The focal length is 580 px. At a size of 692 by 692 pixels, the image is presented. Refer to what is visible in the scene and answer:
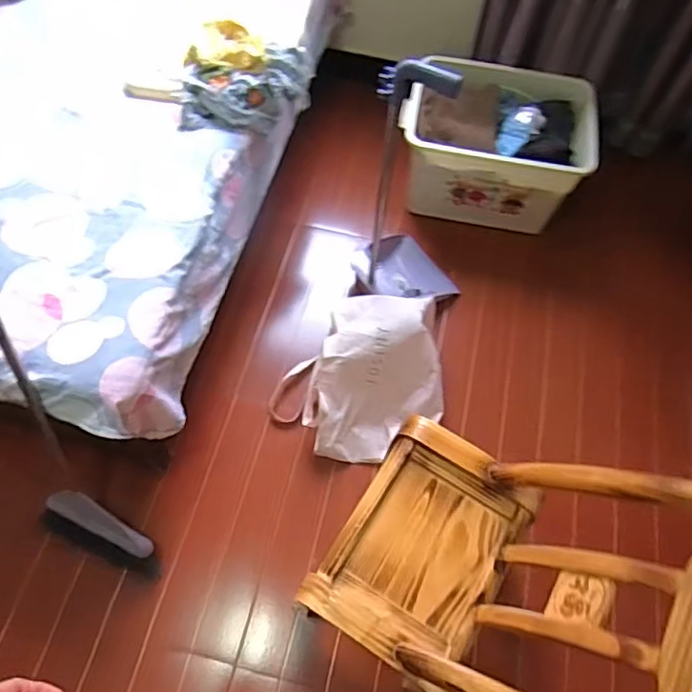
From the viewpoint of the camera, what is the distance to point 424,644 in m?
0.90

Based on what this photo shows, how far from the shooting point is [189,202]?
114.8 cm

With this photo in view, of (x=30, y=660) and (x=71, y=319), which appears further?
(x=30, y=660)

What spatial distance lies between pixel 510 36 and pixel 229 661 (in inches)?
62.70

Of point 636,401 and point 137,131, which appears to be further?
point 636,401

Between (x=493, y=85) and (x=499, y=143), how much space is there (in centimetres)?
16.8

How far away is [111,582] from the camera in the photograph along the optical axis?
1208 millimetres

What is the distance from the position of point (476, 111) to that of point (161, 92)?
759mm

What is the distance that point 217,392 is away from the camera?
1.41 meters

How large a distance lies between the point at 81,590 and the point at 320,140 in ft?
4.09

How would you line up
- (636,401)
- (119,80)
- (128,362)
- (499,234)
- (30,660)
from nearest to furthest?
(128,362), (30,660), (119,80), (636,401), (499,234)

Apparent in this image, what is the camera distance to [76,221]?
113.6 cm

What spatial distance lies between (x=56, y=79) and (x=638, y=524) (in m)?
1.63

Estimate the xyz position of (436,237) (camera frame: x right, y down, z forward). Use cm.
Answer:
(24.9, -29.9, 159.0)

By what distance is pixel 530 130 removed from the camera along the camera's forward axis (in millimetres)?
1451

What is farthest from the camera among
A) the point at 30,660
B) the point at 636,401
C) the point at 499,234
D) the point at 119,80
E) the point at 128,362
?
the point at 499,234

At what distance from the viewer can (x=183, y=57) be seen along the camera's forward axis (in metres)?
1.28

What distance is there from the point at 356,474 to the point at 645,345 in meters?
0.81

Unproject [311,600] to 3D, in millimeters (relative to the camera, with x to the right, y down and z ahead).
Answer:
(-56, 408, 925)

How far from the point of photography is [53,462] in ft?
4.13

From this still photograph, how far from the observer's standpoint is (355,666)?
3.805 feet

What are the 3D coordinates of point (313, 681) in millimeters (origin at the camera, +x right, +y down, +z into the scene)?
(-66, 676, 1163)

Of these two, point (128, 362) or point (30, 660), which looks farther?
point (30, 660)
